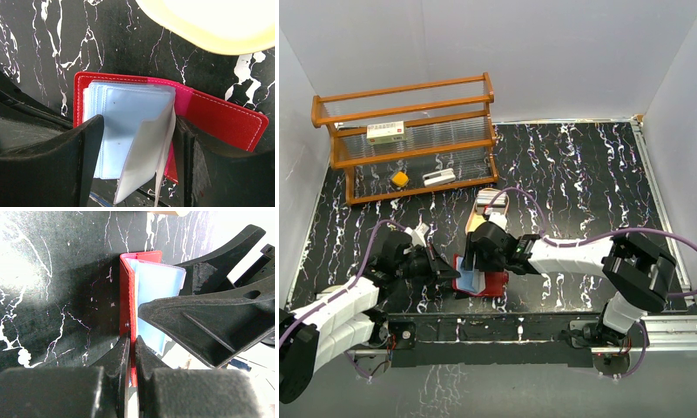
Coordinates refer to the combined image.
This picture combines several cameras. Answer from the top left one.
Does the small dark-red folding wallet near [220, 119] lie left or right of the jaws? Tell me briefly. Relative to the gripper, the small dark-red folding wallet near [220, 119] is on the right.
